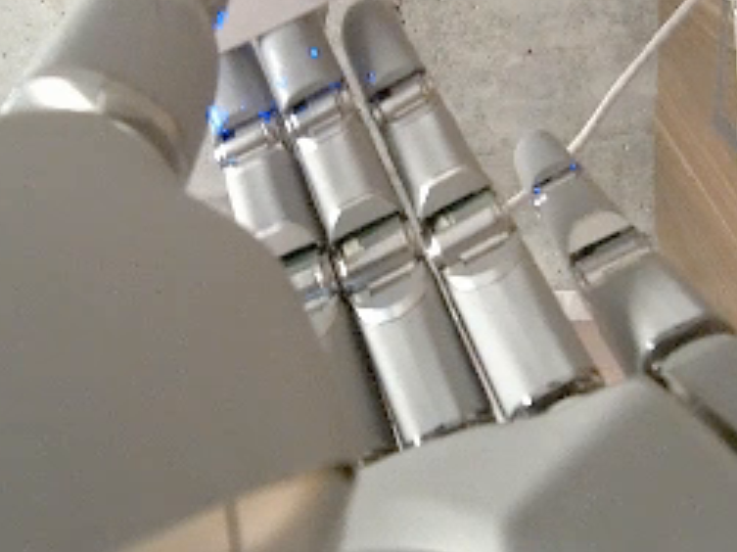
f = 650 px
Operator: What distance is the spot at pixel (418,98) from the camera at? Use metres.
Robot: About 0.136 metres
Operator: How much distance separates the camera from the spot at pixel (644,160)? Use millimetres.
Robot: About 875 millimetres
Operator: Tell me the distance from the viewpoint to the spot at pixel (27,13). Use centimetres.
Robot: About 86.3 centimetres
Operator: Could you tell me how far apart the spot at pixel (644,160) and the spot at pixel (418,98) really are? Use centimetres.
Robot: About 82.8 centimetres
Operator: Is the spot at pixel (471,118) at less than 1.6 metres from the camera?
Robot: Yes
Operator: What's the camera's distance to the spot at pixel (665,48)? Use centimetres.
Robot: About 76.5 centimetres
